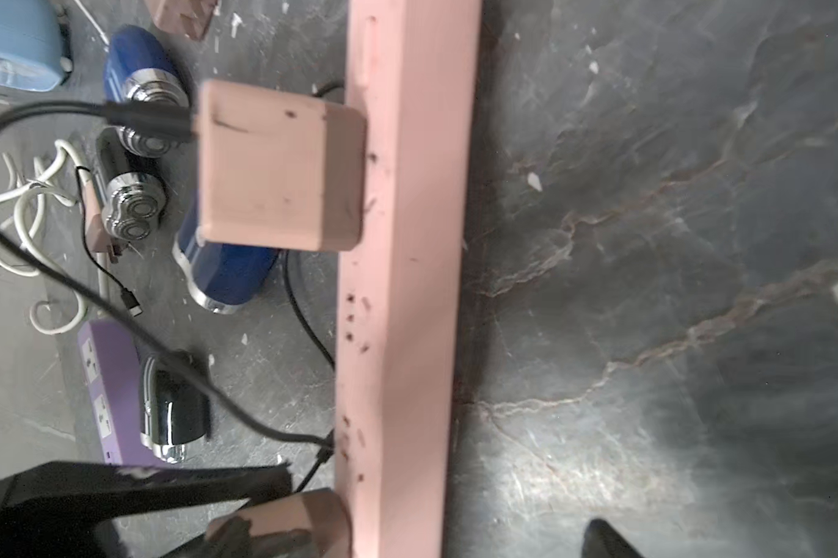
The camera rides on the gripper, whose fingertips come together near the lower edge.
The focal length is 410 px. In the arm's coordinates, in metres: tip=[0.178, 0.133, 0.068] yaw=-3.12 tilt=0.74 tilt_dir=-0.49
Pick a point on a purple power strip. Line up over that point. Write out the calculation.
Purple power strip: at (107, 351)
Where the gripper would land: (537, 437)
Error right in the picture ≈ -0.389 m
Error up in the picture ≈ -0.027 m (as if seen from straight overhead; perspective puts the point's pixel above the landing spot)
Picture right, in the arm's axes = (cos(yaw), sin(yaw)) = (cos(-3.12), sin(-3.12)) = (-1.000, -0.022)
Picture up, in the arm's axes = (-sin(yaw), cos(yaw)) = (0.022, -1.000)
Move = error right · picture right + error up · picture up = -0.389 · (-1.000, -0.022) + (-0.027) · (0.022, -1.000) = (0.388, 0.036) m
Target = tip + move = (0.178, 0.133) + (0.388, 0.036) = (0.566, 0.169) m
Distance to move = √(0.388² + 0.036²) = 0.390 m
Lined up before moving (within 0.02 m)? 0.390 ≥ 0.02, so no
